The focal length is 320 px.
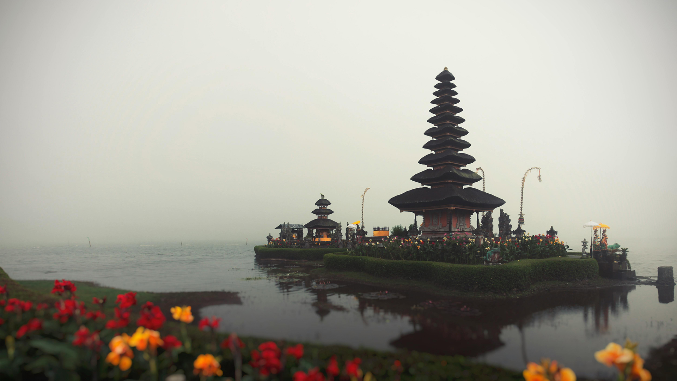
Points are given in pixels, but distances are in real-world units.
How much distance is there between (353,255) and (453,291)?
8.94m

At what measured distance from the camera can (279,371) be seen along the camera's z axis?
4.23 metres

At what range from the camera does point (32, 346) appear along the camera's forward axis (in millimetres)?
4793

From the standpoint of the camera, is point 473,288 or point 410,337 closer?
point 410,337

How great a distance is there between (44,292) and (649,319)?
21.6m

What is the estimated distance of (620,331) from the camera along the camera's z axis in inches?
381

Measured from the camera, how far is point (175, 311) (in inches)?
187

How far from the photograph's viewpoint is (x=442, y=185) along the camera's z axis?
80.7 feet

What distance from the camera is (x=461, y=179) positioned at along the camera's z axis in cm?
2402

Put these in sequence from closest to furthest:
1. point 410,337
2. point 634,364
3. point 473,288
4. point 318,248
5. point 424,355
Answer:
point 634,364, point 424,355, point 410,337, point 473,288, point 318,248

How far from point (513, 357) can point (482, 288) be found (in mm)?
7115

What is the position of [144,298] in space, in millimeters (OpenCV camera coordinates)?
(-7621, 4229, 12688)

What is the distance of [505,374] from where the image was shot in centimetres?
559

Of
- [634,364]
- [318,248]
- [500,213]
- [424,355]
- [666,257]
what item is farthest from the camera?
[666,257]

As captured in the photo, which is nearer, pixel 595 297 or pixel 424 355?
pixel 424 355

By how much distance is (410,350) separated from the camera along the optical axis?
7797 mm

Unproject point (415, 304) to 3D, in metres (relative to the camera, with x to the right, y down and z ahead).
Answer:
(3.04, 4.51, 12.80)

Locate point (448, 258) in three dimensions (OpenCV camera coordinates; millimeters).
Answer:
(5884, 3618, 17312)

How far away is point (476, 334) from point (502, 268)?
6420mm

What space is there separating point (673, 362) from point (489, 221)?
1816cm

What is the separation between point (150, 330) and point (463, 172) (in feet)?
79.6

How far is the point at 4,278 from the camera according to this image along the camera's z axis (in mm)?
12219

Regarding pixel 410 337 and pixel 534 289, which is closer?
pixel 410 337
